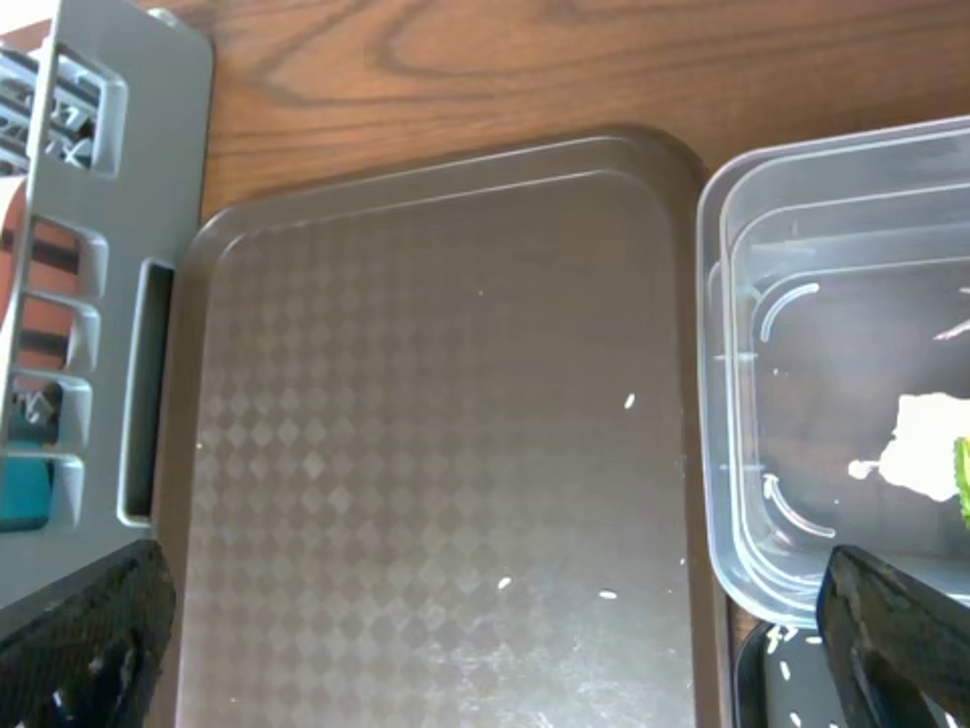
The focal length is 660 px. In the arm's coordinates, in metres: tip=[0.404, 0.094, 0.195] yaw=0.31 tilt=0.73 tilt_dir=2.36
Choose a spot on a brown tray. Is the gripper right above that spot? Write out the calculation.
Brown tray: at (433, 484)
Where the gripper would land: (666, 534)
Offset right in the image ≈ -0.109 m
Offset up in the image ≈ 0.020 m
Image right, in the arm's axes = (cos(yaw), sin(yaw)) = (cos(0.31), sin(0.31)) = (0.952, 0.305)
Image up, in the arm's axes = (-sin(yaw), cos(yaw)) = (-0.305, 0.952)
Move = offset right * image right + offset up * image up = -0.109 * (0.952, 0.305) + 0.020 * (-0.305, 0.952) = (-0.110, -0.014) m
Goal = tip + move = (0.404, 0.094) + (-0.110, -0.014) = (0.294, 0.080) m
Distance to move = sqrt((-0.110)^2 + (-0.014)^2) = 0.111 m
Lined up (within 0.02 m)? 0.111 >= 0.02, so no
